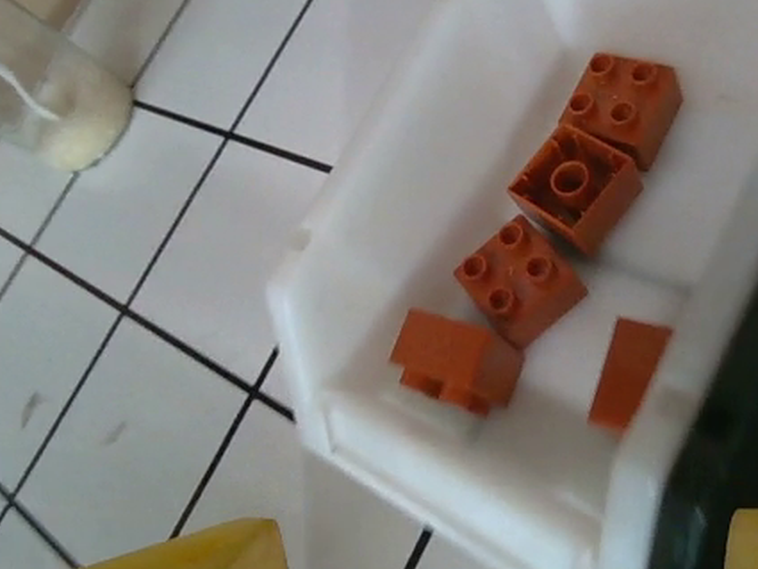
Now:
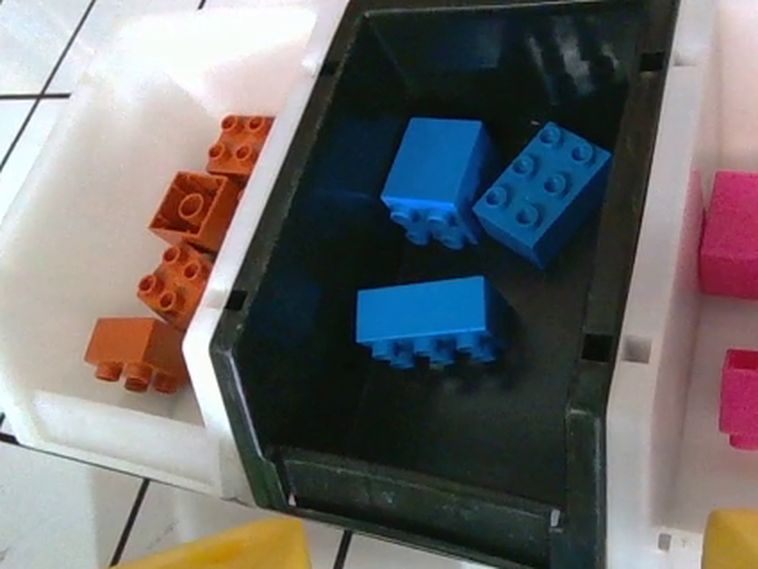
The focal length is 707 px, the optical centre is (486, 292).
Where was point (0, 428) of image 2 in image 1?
[261, 387]
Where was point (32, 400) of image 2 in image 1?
[331, 407]
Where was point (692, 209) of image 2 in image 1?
out of view
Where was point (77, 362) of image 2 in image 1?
[378, 358]
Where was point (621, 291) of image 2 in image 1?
out of view
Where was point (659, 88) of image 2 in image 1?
out of view
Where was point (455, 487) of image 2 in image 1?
out of view
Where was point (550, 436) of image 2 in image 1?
out of view
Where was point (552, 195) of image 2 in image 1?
out of view
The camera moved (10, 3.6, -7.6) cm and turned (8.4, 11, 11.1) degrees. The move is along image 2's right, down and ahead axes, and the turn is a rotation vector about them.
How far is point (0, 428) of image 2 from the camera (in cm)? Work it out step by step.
Same point in image 1: (261, 387)
Lens distortion: small
Corrected for the turn = (261, 387) rotated by (-8.4, -11, -11.1) degrees = (125, 570)
Parallax in y = 570 - 428 = 142 px
Pixels from centre = 570 - 292 = 278 px
Depth = (focal length * move down - pixels from centre * move ahead) / parallax = (707 * 3.6 - 278 * (-7.6)) / 142 = (2545.2 - (-2112.8)) / 142 = 4658 / 142 = 32.8 cm
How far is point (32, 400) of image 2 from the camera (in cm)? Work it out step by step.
Same point in image 1: (331, 407)
Lens distortion: small
Corrected for the turn = (331, 407) rotated by (-8.4, -11, -11.1) degrees = (211, 572)
Parallax in x = 211 - 32 = 179 px
Pixels from centre = 211 - 486 = -275 px
Depth = (focal length * move right - pixels from centre * move ahead) / parallax = (707 * 10 - (-275) * (-7.6)) / 179 = (7070 - 2090) / 179 = 4980 / 179 = 27.8 cm
